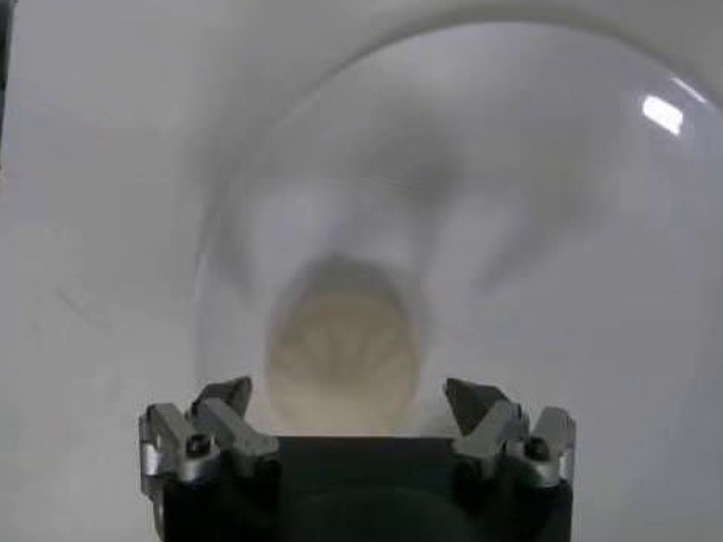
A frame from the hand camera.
(1) I'm trying to tell which is farther from the camera, point (450, 456) or point (317, 311).
(1) point (450, 456) (2) point (317, 311)
Solution: (2) point (317, 311)
(2) Is point (509, 35) at a shallower depth than point (370, 472)?
(1) No (2) Yes
Solution: (1) No
(3) Compare the depth of point (291, 475) and point (345, 113); which is closer to the camera?
(1) point (291, 475) (2) point (345, 113)
Solution: (1) point (291, 475)
(4) At what distance from the camera does point (394, 149) appear?
(1) 26.8 cm (2) 16.2 cm
Solution: (1) 26.8 cm
(5) Distance, point (394, 149) to point (345, 113)?
(1) 6.9 cm (2) 3.1 cm
Solution: (2) 3.1 cm
(6) How much is the distance from point (291, 475) to point (370, 472)?
(1) 2.3 cm (2) 1.1 cm (3) 10.6 cm (4) 5.0 cm
Solution: (1) 2.3 cm
(7) Distance, point (317, 311) to point (509, 35)?
(1) 3.7 cm (2) 1.8 cm (3) 7.9 cm (4) 16.8 cm
Solution: (4) 16.8 cm
